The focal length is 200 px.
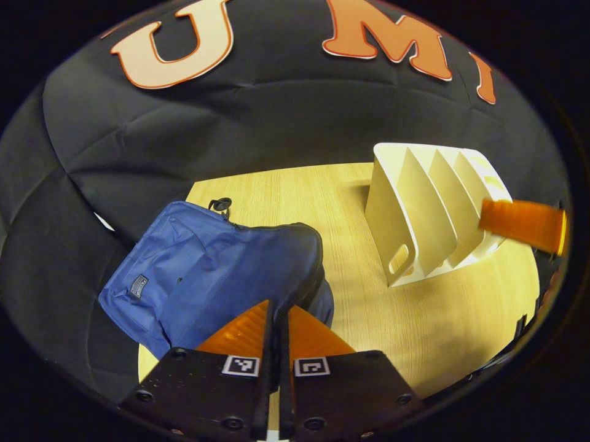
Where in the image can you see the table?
(434,312)

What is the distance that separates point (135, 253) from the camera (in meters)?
0.282

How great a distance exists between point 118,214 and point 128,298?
47.8 cm

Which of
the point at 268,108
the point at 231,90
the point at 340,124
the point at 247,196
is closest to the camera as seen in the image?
the point at 231,90

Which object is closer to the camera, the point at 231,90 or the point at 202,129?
the point at 231,90

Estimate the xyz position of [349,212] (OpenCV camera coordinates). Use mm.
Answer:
(136, -24, 478)

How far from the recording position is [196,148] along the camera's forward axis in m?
0.482

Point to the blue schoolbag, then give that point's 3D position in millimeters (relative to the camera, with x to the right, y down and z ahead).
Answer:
(213, 264), at (-125, 76, 279)

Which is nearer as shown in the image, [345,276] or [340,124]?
[345,276]

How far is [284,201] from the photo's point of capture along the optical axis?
0.527 metres

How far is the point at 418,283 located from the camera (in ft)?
1.064

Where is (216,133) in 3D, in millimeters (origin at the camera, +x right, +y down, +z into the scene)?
(-204, -269, 448)

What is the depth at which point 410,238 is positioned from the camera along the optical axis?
251 millimetres

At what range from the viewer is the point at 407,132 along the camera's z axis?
46.6 cm

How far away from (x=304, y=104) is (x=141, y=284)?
548 millimetres

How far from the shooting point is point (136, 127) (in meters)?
0.337

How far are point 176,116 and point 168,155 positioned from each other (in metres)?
0.150

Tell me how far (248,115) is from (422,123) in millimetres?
495

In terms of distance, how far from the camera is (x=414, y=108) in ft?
1.260
